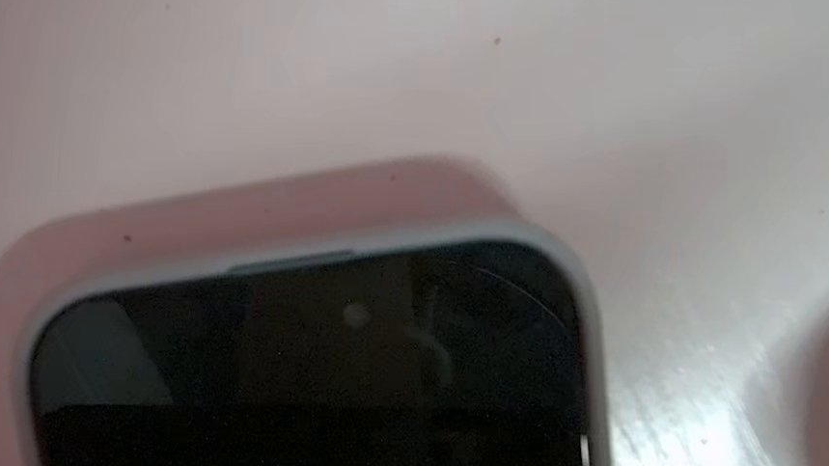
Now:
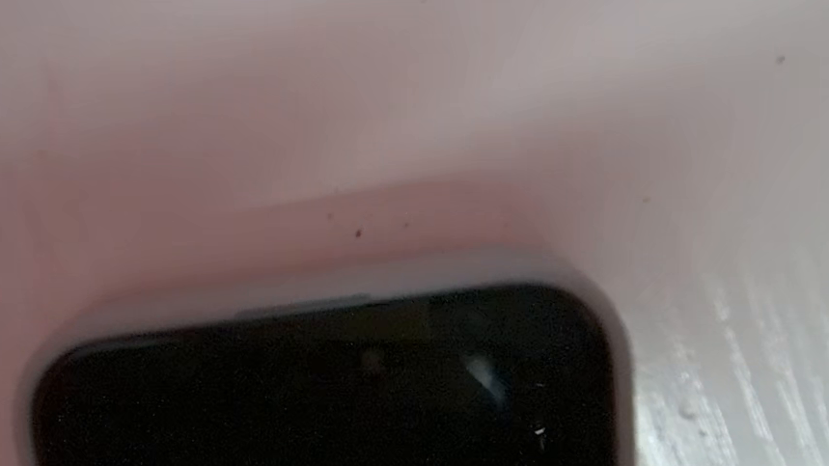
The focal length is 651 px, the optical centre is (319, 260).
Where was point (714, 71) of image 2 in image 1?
[440, 56]
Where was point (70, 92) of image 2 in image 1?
out of view
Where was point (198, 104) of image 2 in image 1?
out of view
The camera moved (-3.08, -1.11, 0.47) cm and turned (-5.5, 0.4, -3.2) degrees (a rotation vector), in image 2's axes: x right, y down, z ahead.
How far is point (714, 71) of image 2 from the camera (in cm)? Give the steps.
Same point in image 1: (440, 56)
Lens distortion: small, but non-square pixels can throw off triangulation
Depth ≈ 7.8 cm
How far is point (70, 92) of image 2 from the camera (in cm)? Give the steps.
Same point in image 1: out of view, so can't triangulate
Depth ≈ 7.9 cm
